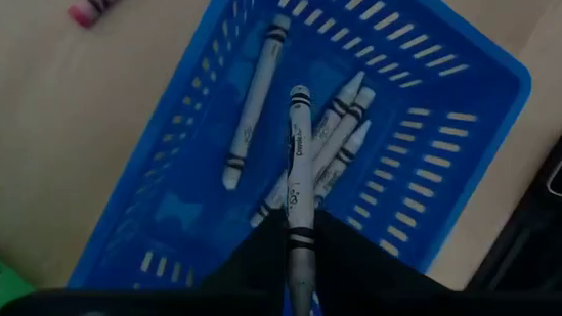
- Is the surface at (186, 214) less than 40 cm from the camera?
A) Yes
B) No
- A
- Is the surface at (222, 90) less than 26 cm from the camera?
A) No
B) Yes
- B
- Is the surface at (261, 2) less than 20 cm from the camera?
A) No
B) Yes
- B
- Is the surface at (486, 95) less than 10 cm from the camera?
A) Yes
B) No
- B
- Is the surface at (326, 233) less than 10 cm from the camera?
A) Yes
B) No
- A
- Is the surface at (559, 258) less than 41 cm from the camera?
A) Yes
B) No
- A
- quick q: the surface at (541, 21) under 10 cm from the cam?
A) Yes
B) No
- B
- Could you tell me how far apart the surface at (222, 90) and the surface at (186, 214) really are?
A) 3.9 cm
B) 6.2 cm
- B
